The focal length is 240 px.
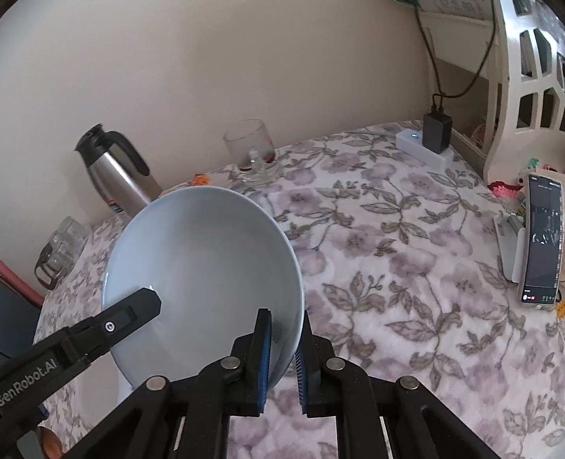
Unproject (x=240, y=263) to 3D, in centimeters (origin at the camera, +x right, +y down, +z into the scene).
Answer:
(-2.4, 1.9, 13.3)

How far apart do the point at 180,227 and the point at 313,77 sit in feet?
1.587

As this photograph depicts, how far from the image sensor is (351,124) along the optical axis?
1.769ft

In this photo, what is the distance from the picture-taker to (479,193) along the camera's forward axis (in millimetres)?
308

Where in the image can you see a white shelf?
(531, 72)

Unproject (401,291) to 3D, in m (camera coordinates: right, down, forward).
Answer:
(0.144, 0.072, 0.260)

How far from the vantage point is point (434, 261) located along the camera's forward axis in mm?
267

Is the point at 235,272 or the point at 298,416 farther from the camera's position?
the point at 298,416

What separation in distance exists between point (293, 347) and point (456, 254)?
287 millimetres

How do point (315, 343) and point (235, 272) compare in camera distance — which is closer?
point (315, 343)

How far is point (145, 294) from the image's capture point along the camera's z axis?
4.79 inches

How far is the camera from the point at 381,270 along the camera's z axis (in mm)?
286

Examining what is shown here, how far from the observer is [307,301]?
29.2cm

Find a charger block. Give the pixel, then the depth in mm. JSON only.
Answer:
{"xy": [436, 132], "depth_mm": 326}

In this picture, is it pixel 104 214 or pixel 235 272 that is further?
pixel 104 214

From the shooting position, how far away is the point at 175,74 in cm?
42.1

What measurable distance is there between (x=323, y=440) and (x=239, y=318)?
0.611 ft

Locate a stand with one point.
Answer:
(513, 254)

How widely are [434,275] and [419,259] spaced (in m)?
0.030

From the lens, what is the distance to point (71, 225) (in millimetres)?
560
